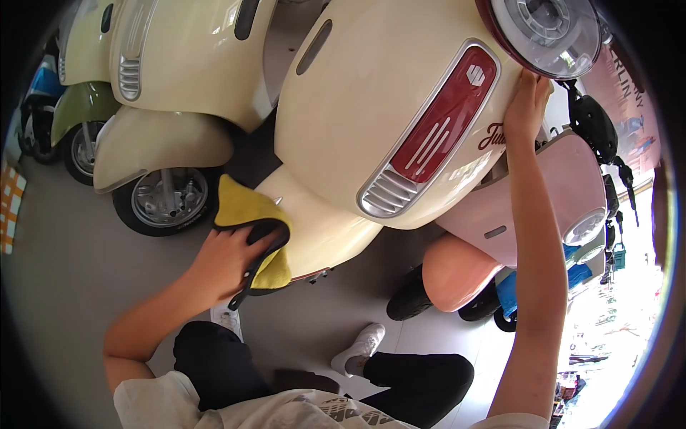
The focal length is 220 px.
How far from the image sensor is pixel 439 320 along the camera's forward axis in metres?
0.947

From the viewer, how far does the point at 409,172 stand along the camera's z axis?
0.833ft

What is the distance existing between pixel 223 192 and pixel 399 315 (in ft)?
2.232

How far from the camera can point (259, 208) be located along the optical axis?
12.80 inches

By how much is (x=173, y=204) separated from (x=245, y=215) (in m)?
0.353

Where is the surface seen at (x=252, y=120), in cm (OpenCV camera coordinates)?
(-21.3, -25.3, 50.9)

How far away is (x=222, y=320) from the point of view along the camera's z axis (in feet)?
2.013

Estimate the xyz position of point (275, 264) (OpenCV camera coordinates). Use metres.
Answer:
(-0.088, 0.071, 0.320)

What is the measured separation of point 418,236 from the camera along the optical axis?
0.926 metres

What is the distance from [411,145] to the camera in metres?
0.231

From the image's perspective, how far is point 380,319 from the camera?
858 mm

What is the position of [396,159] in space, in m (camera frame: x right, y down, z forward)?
(0.074, -0.068, 0.247)

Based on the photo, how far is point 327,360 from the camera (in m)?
0.740

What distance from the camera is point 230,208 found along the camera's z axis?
334 millimetres

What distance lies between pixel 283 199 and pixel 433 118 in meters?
0.269
